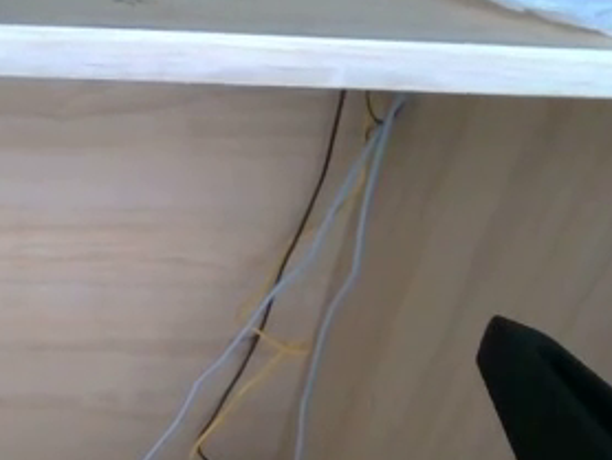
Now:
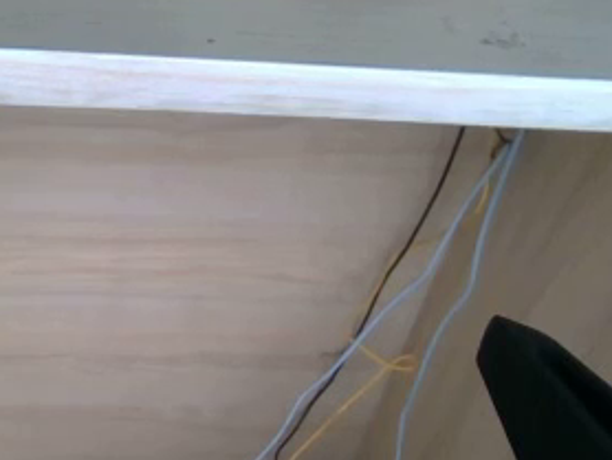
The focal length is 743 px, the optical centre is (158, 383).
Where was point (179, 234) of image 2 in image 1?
[71, 220]
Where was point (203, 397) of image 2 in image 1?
[118, 384]
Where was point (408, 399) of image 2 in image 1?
[315, 384]
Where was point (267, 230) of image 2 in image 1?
[159, 215]
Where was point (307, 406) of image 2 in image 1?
[223, 392]
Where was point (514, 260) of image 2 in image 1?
[391, 241]
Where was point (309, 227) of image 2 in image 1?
[200, 212]
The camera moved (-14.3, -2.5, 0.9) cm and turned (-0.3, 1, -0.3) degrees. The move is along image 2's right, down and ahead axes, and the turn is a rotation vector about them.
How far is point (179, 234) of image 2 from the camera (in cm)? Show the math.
In image 1: (71, 220)
Lens distortion: small
Without the rotation = (71, 220) rotated by (0.3, -1, 0.3) degrees = (59, 215)
Disparity in x = 59 − 179 = -120 px
Pixels from centre = 59 − 158 = -99 px
Depth = (focal length × move right − pixels from centre × move ahead) ÷ disparity = (743 × (-14.3) − (-99) × 0.9) ÷ (-120) = (-10624.9 − (-89.1)) ÷ (-120) = -10535.8 ÷ (-120) = 87.8 cm
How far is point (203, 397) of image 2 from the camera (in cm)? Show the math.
In image 1: (118, 384)
Lens distortion: small
Without the rotation = (118, 384) rotated by (0.3, -1, 0.3) degrees = (105, 380)
Disparity in x = 105 − 203 = -98 px
Pixels from centre = 105 − 158 = -53 px
Depth = (focal length × move right − pixels from centre × move ahead) ÷ disparity = (743 × (-14.3) − (-53) × 0.9) ÷ (-98) = (-10624.9 − (-47.7)) ÷ (-98) = -10577.2 ÷ (-98) = 107.9 cm
